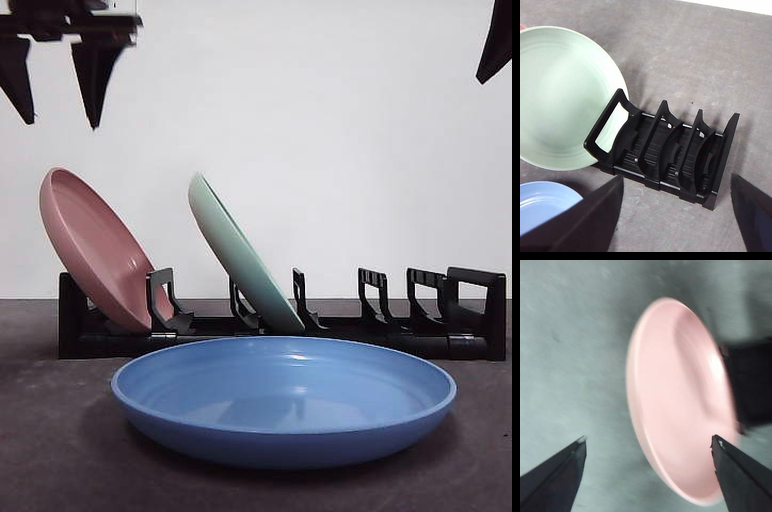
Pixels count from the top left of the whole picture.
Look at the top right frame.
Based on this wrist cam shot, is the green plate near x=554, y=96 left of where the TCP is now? yep
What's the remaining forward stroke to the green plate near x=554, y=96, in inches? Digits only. 9.2
